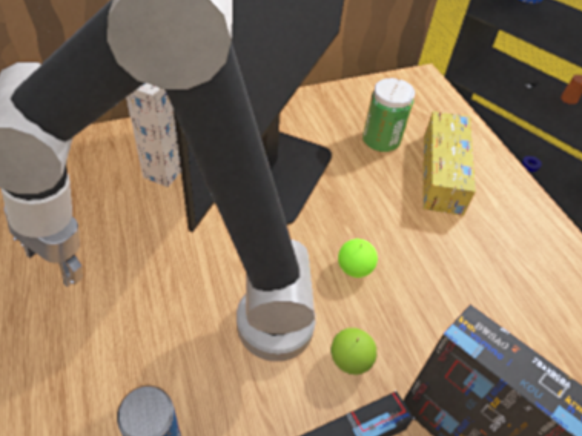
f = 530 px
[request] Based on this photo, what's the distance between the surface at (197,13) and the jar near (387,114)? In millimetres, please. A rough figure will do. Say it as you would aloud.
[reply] six hundred eighty-eight millimetres
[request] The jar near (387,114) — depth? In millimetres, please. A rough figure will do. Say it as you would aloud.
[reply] nine hundred ninety-eight millimetres
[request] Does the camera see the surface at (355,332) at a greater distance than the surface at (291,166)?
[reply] no
